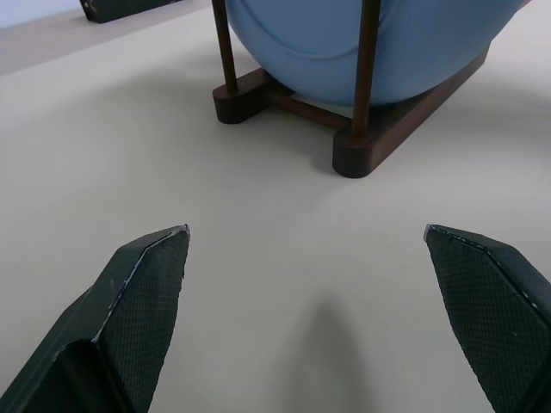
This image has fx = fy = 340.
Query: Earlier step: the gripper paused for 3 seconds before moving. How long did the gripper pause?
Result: 3 seconds
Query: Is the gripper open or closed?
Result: open
Query: When you look at this picture and think about how far things are from the camera, which would you say is nearer, the blue plate at (387,44) or the rack at (387,129)?
Result: the blue plate
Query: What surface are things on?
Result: a plain, whitish tabletop
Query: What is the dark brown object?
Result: a rack
